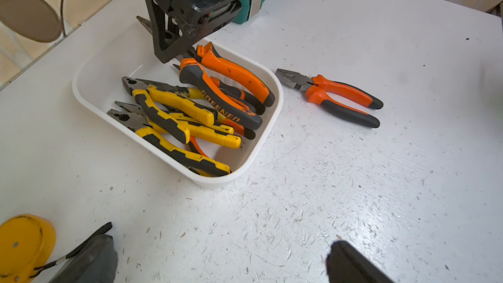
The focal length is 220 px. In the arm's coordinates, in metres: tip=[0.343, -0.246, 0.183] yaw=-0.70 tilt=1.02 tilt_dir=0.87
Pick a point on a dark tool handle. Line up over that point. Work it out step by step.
Dark tool handle: at (344, 112)
Going straight down, the gripper lands at: (223, 262)
Gap right in the picture ≈ 0.174 m
Gap up in the picture ≈ 0.172 m
Picture right, in the arm's axes = (cos(yaw), sin(yaw)) = (cos(-0.70), sin(-0.70)) = (0.765, -0.644)
Picture up, in the arm's axes = (-sin(yaw), cos(yaw)) = (0.644, 0.765)
Move = gap right · picture right + gap up · picture up = 0.174 · (0.765, -0.644) + 0.172 · (0.644, 0.765) = (0.244, 0.020) m
New position = tip + move = (0.343, -0.246) + (0.244, 0.020) = (0.587, -0.226) m
Length of the move = √(0.244² + 0.020²) = 0.245 m
Lined up to begin with (within 0.02 m)? 0.245 ≥ 0.02, so no
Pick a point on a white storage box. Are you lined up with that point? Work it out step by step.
White storage box: at (127, 58)
Going straight down, the gripper lands at: (223, 262)
Gap right in the picture ≈ -0.142 m
Gap up in the picture ≈ 0.251 m
Picture right, in the arm's axes = (cos(yaw), sin(yaw)) = (cos(-0.70), sin(-0.70)) = (0.765, -0.644)
Picture up, in the arm's axes = (-sin(yaw), cos(yaw)) = (0.644, 0.765)
Move = gap right · picture right + gap up · picture up = -0.142 · (0.765, -0.644) + 0.251 · (0.644, 0.765) = (0.053, 0.283) m
New position = tip + move = (0.343, -0.246) + (0.053, 0.283) = (0.396, 0.037) m
Length of the move = √(0.053² + 0.283²) = 0.288 m
Lined up (within 0.02 m)? 0.288 ≥ 0.02, so no
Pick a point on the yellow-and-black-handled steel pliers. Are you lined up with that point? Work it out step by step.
Yellow-and-black-handled steel pliers: at (136, 121)
Going straight down, the gripper lands at: (223, 262)
Gap right in the picture ≈ -0.108 m
Gap up in the picture ≈ 0.144 m
Picture right, in the arm's axes = (cos(yaw), sin(yaw)) = (cos(-0.70), sin(-0.70)) = (0.765, -0.644)
Picture up, in the arm's axes = (-sin(yaw), cos(yaw)) = (0.644, 0.765)
Move = gap right · picture right + gap up · picture up = -0.108 · (0.765, -0.644) + 0.144 · (0.644, 0.765) = (0.010, 0.180) m
New position = tip + move = (0.343, -0.246) + (0.010, 0.180) = (0.353, -0.066) m
Length of the move = √(0.010² + 0.180²) = 0.180 m
Lined up (within 0.02 m)? 0.180 ≥ 0.02, so no
